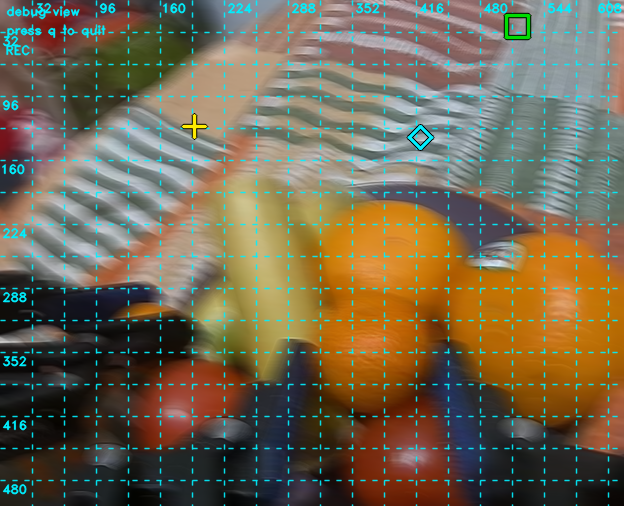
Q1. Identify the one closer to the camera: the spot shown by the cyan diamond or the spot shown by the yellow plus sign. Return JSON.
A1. {"estimate": "spot shown by the cyan diamond"}

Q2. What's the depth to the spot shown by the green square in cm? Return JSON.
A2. {"estimate_cm": 33}

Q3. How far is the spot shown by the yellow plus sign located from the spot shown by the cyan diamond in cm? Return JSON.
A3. {"estimate_cm": 21}

